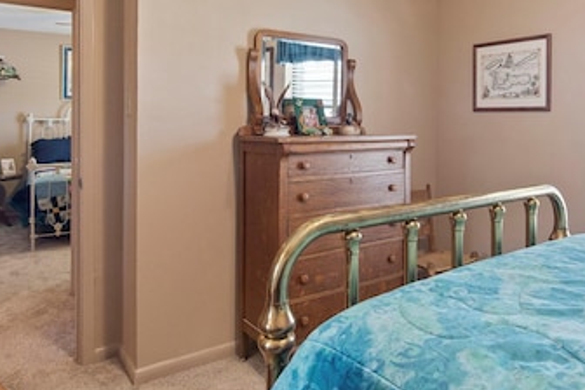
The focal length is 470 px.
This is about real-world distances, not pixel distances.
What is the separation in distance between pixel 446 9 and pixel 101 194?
266cm

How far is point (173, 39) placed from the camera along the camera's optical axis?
2493mm

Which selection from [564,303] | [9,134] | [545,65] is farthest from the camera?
[9,134]

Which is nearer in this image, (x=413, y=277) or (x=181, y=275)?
(x=413, y=277)

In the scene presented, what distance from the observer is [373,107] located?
323 cm

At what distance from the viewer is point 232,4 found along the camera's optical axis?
8.59 feet

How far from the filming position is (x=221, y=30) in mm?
2615

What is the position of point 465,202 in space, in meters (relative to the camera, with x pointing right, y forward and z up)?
(0.62, 1.60, -0.02)

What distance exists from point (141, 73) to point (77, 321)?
55.5 inches

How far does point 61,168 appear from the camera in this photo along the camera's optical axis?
5.63m

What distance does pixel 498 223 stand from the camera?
1662 millimetres

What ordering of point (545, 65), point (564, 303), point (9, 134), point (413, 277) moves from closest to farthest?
point (564, 303)
point (413, 277)
point (545, 65)
point (9, 134)

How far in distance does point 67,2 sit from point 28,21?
3.25m

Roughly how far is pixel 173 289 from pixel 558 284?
1.98m

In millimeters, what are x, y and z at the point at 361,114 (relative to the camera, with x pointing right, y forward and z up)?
(470, 3030, 544)

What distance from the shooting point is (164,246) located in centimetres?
263

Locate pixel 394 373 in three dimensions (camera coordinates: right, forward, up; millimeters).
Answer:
(206, 944, -340)

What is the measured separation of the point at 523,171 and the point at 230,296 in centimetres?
197

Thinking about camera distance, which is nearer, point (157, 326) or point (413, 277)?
point (413, 277)

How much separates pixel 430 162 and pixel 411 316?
2611mm

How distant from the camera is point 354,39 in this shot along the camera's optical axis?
3.07m

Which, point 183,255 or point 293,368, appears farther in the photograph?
point 183,255

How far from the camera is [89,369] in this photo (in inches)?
111
